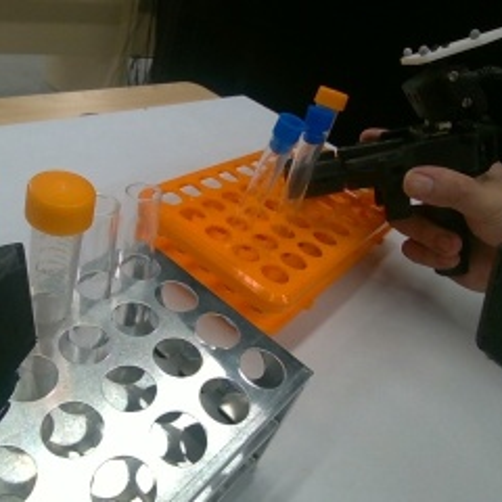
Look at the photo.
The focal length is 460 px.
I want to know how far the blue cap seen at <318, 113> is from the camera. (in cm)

Maybe 26.8cm.

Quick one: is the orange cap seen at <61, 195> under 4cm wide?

yes

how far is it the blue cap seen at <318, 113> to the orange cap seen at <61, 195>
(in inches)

roughly 7.2in

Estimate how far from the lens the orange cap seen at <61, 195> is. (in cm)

About 13.8cm from the camera.

